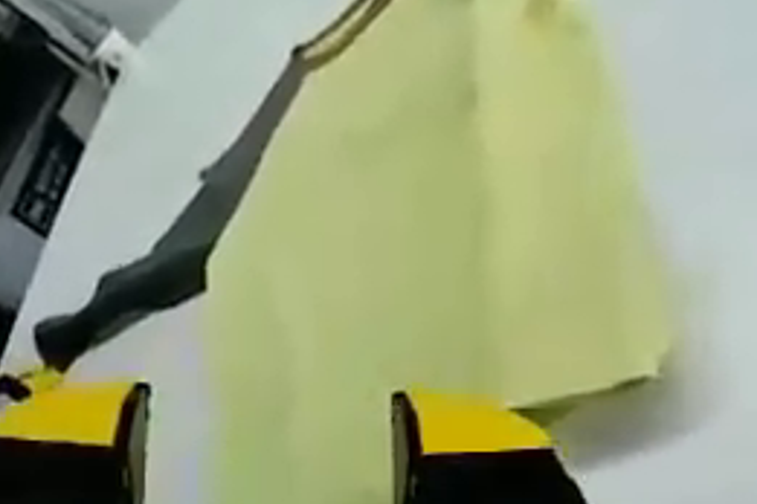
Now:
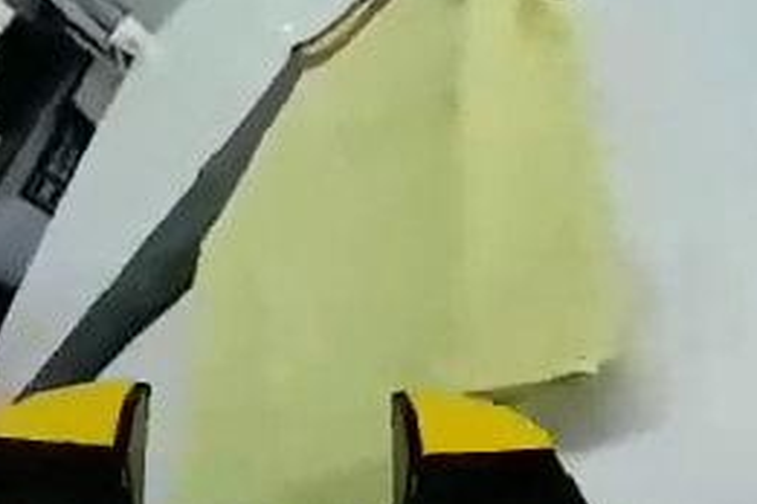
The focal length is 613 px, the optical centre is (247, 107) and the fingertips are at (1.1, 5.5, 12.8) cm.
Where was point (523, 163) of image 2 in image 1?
[549, 163]
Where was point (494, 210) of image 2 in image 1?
[522, 212]
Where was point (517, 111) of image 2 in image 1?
[534, 110]
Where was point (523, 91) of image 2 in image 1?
[539, 89]
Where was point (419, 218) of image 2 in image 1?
[441, 222]
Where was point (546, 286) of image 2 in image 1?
[584, 292]
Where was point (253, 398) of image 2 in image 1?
[276, 413]
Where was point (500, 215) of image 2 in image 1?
[529, 218]
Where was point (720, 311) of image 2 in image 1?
[756, 309]
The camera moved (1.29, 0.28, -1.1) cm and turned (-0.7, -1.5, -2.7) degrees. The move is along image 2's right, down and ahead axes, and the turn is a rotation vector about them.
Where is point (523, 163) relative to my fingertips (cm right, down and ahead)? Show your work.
In image 1: (549, 163)
Lens distortion: too large to triangulate
Depth ~ 24.5 cm
Right of the camera ~ 11.9 cm
Down from the camera ~ 2.4 cm
From the fingertips = (right, down, depth) - fingertips = (11.9, 2.4, 24.5) - (1.1, 5.5, 12.8) = (10.8, -3.1, 11.7) cm
Between the fingers? no
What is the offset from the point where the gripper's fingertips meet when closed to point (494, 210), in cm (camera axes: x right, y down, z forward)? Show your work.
In image 1: (522, 212)
Lens distortion: too large to triangulate
Depth ~ 23.8 cm
Right of the camera ~ 10.2 cm
Down from the camera ~ 4.3 cm
From the fingertips = (right, down, depth) - fingertips = (10.2, 4.3, 23.8) - (1.1, 5.5, 12.8) = (9.1, -1.2, 11.0) cm
Between the fingers? no
